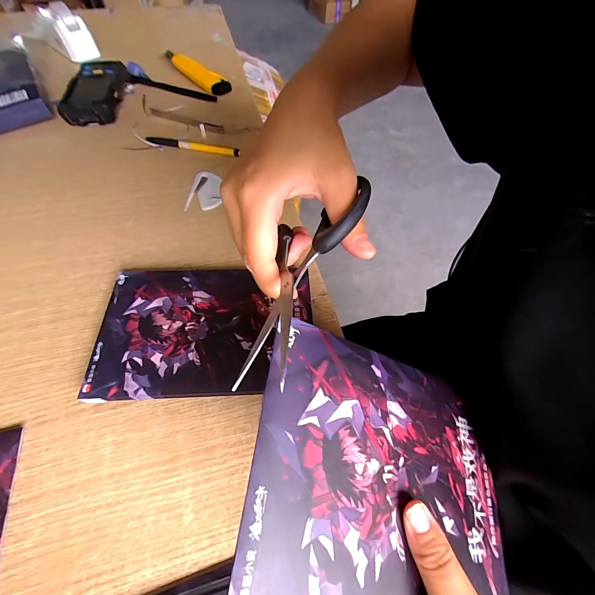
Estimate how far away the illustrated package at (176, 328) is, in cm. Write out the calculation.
Opposite edges: (96, 338), (273, 338)
Physical size parallel to the image plane ≈ 16.1 cm
Apparent size = 273 − 96 = 177 px
Focal length ≈ 310 px
Distance from the camera = focal length × physical size ÷ apparent size = 310 × 16.1 ÷ 177 = 28.2 cm
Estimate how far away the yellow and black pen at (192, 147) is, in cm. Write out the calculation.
Opposite edges: (145, 139), (239, 153)
Physical size parallel to the image plane ≈ 13.5 cm
Apparent size = √((239 − 145)² + (153 − 139)²) = 95 px
Distance from the camera = focal length × physical size ÷ apparent size = 310 × 13.5 ÷ 95 = 44.1 cm
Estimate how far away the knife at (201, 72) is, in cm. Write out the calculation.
Opposite edges: (165, 54), (231, 91)
Physical size parallel to the image plane ≈ 13.4 cm
Apparent size = √((231 − 165)² + (91 − 54)²) = 76 px
Distance from the camera = focal length × physical size ÷ apparent size = 310 × 13.4 ÷ 76 = 54.7 cm
